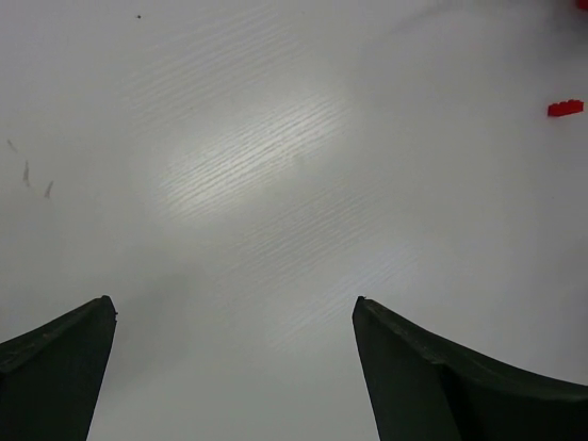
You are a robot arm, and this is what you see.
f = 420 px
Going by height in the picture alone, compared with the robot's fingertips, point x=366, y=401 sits lower.
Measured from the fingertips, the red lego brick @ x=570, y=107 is 438 millimeters away.
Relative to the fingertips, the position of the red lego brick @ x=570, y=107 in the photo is higher.
